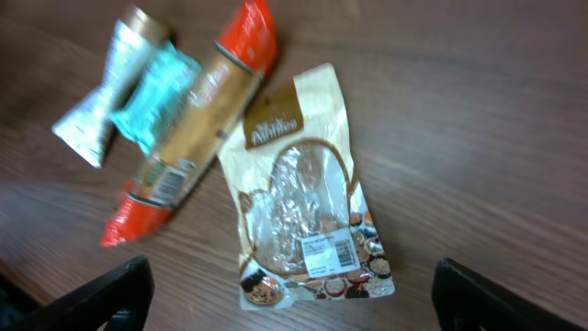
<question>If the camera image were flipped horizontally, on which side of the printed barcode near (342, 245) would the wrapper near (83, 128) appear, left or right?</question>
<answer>right</answer>
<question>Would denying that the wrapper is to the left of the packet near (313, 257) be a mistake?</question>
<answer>yes</answer>
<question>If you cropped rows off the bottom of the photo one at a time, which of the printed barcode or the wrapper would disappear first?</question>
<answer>the printed barcode</answer>
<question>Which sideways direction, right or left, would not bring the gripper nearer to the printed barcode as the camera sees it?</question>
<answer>left</answer>
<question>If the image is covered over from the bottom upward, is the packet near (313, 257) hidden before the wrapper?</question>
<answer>yes</answer>
